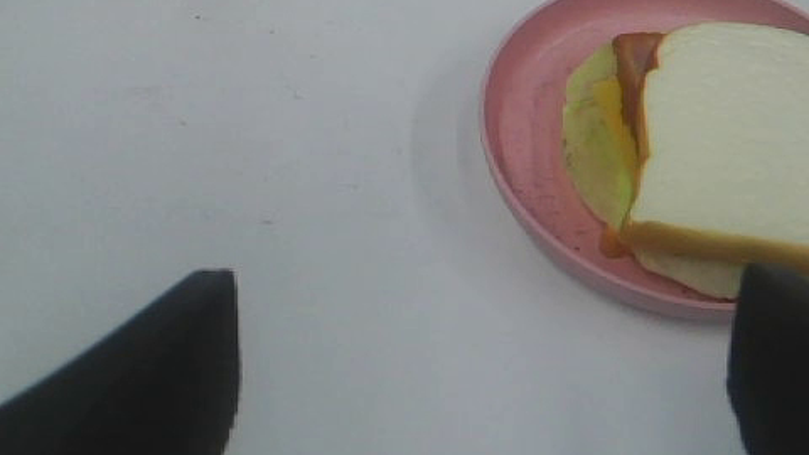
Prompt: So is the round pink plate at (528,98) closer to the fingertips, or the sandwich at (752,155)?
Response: the sandwich

